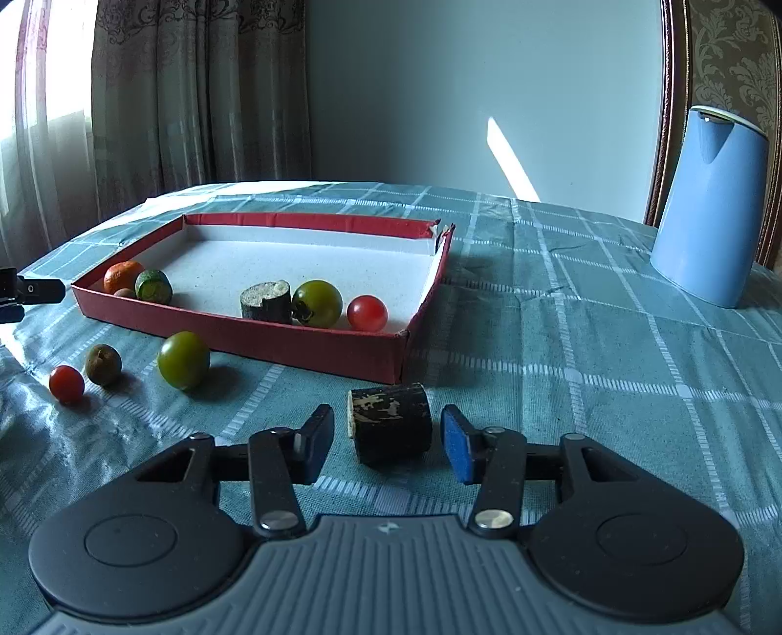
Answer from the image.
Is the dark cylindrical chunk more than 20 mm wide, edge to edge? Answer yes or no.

Yes

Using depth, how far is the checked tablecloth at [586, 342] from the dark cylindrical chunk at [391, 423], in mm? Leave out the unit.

171

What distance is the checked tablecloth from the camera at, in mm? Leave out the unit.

237

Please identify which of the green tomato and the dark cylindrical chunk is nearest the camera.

dark cylindrical chunk

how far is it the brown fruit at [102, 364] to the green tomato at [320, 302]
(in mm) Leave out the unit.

154

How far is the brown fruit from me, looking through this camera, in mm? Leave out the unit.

183

